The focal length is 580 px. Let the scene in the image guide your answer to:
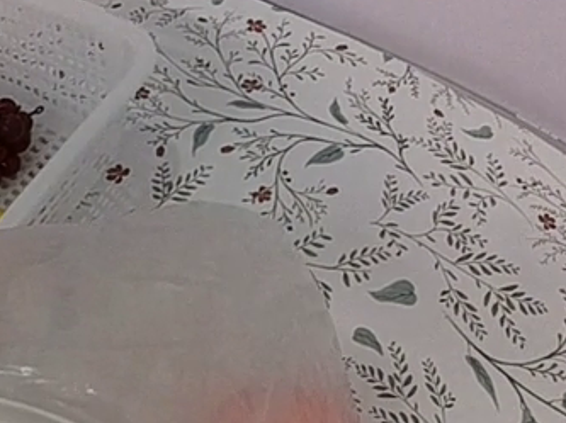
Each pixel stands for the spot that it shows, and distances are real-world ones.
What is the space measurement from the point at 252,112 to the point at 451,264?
0.190 m

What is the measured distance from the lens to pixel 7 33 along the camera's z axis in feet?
1.296

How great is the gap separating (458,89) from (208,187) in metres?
0.244

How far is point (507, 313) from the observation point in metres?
0.378

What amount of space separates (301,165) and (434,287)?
0.131m

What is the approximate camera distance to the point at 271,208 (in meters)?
0.408

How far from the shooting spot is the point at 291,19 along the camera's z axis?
1.686 ft

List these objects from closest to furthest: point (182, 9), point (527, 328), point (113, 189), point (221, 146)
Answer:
1. point (527, 328)
2. point (113, 189)
3. point (221, 146)
4. point (182, 9)

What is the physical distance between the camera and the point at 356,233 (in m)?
0.402

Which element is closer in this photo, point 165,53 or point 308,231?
point 308,231

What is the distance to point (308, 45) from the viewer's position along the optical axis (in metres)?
0.498

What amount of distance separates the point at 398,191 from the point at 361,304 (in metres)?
0.096

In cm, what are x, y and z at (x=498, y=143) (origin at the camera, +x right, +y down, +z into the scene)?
(17.8, -5.7, 45.5)

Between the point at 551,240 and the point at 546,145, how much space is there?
93 mm

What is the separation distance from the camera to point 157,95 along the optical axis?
45.6cm

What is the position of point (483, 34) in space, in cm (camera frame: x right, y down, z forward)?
(16.9, -14.7, 45.1)

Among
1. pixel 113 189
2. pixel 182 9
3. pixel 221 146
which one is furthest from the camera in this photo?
pixel 182 9

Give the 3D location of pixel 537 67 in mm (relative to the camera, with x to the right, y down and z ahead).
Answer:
(214, -120, 444)

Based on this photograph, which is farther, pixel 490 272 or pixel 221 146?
pixel 221 146

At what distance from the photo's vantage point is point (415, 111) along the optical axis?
465mm

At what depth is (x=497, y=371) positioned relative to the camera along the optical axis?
35.6cm

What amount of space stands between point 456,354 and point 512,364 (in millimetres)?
41
